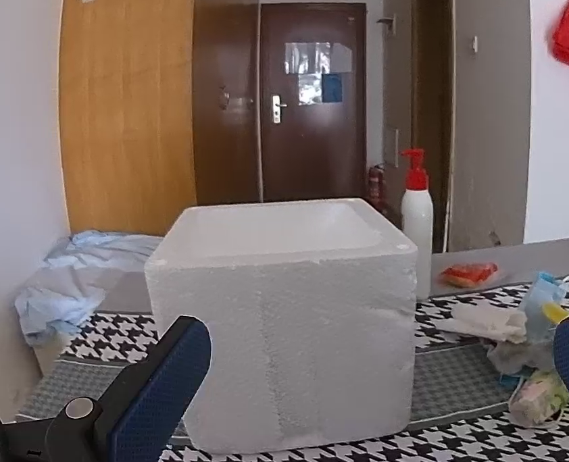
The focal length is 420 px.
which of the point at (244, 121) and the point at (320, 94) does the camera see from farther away I think the point at (320, 94).
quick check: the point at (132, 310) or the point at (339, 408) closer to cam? The point at (339, 408), I think.
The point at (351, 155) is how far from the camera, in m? Somewhere near 4.0 m.
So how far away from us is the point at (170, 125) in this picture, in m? Estimated at 1.5 m.
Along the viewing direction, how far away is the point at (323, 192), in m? Close to 4.1 m.
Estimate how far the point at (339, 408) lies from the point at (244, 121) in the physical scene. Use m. It's about 2.8 m.
